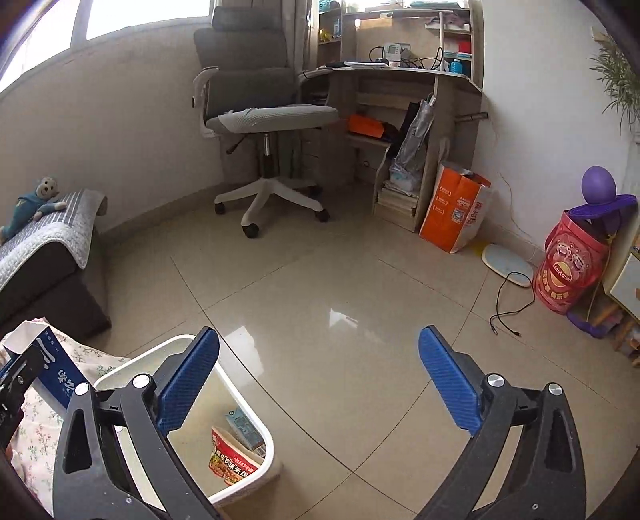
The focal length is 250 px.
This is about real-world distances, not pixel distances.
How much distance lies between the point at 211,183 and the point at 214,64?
2.188ft

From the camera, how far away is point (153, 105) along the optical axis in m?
0.787

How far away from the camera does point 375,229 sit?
105.5cm

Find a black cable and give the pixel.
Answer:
(508, 308)

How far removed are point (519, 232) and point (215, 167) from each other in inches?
62.90

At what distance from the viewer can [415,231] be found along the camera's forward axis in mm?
1036

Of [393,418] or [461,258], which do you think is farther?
[461,258]

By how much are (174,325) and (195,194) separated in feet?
2.730

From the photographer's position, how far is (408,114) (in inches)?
31.60

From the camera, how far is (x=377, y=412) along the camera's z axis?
0.457 m

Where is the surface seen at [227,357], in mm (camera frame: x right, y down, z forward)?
(-232, 241, 558)

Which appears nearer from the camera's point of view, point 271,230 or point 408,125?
point 408,125

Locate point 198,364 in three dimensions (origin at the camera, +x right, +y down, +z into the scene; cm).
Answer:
(-4.9, 4.1, 8.4)

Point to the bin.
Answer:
(255, 431)

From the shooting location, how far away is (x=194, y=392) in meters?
0.078

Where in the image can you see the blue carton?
(55,371)

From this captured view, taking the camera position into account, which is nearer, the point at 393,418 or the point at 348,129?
the point at 393,418

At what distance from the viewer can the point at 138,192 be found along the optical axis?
37.56 inches

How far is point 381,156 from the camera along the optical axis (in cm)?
134.9

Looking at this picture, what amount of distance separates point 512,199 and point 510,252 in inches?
9.87
